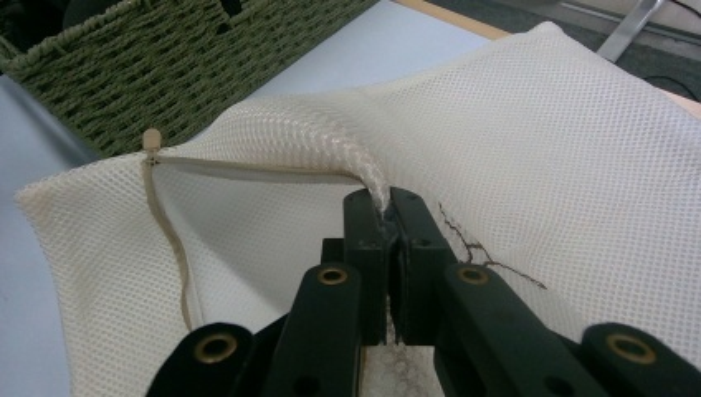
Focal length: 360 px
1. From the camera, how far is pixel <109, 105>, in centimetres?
The depth is 26cm.
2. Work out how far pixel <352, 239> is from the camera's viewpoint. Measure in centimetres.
Around 8cm.
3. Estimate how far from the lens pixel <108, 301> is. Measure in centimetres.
I'd estimate 23cm.
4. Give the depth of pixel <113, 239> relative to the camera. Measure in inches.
That's 9in.
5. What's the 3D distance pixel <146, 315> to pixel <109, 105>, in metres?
About 0.15m apart.
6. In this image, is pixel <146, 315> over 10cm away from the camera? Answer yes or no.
Yes.
